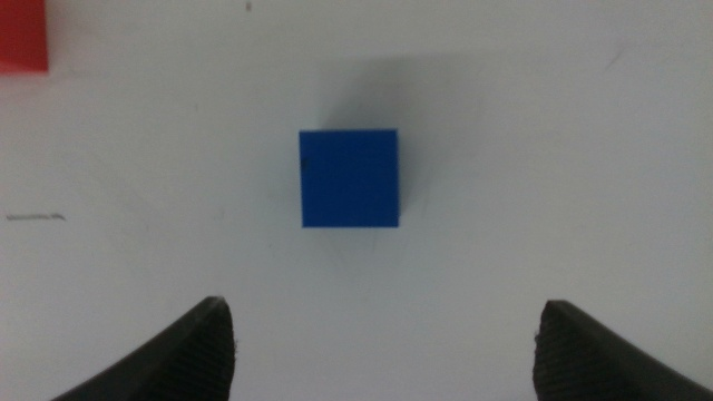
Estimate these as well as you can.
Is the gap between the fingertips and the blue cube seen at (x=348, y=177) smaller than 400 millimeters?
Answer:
Yes.
